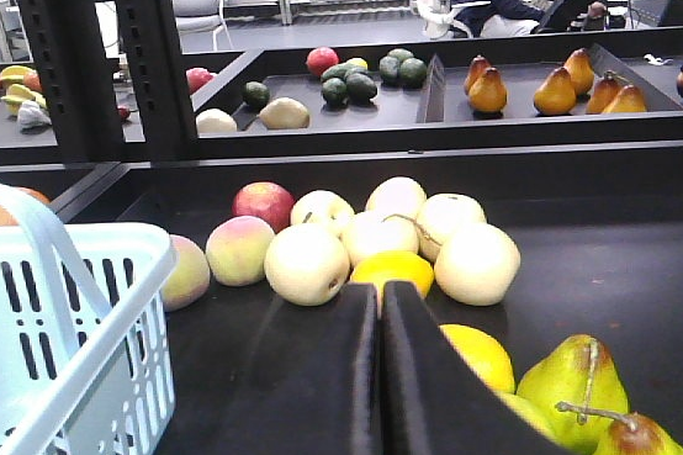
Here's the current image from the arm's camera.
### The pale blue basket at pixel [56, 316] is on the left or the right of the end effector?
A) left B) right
A) left

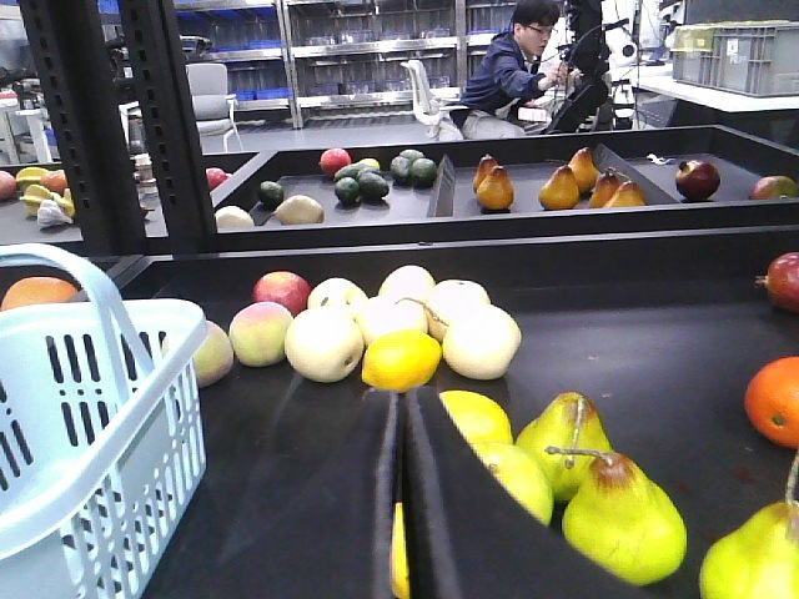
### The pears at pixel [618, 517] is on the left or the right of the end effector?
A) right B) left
A) right

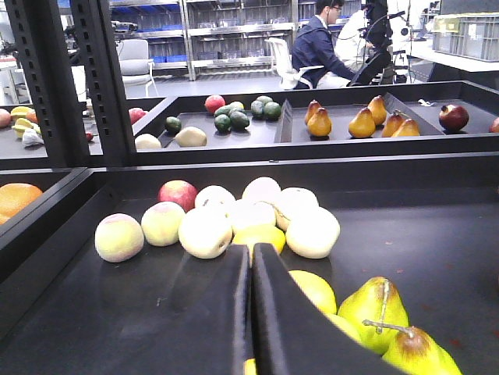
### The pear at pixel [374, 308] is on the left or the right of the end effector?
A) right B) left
A) right

